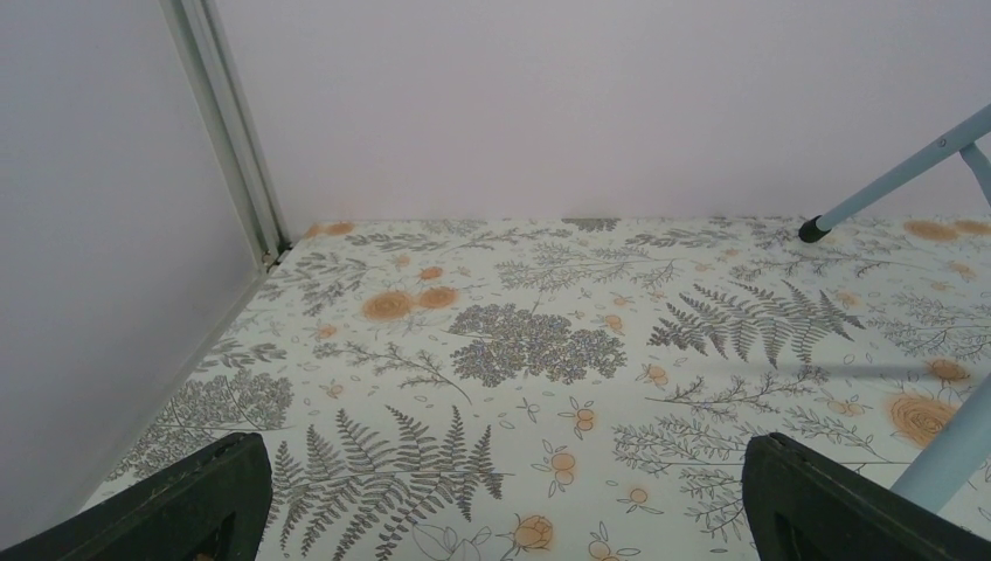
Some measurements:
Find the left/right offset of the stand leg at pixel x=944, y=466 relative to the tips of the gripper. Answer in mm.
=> 145 right
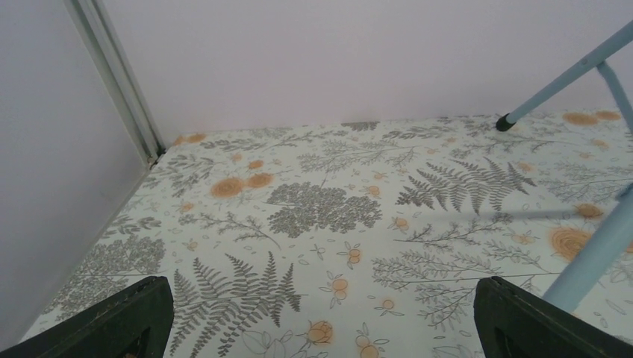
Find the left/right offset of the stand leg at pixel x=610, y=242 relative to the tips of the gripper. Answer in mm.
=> 138 right
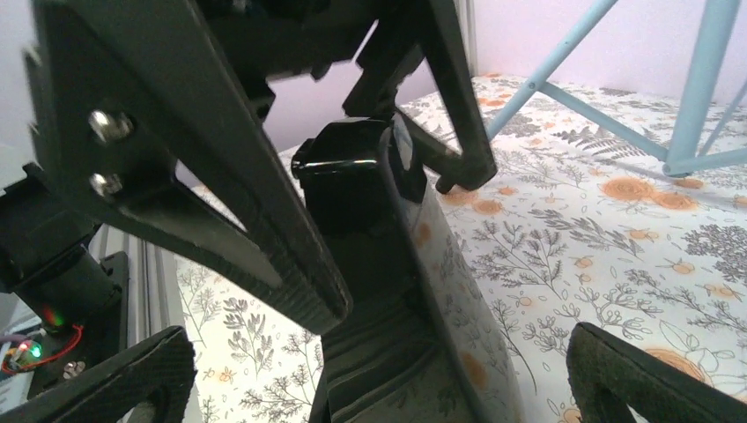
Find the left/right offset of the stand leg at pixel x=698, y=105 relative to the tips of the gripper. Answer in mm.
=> 247 right
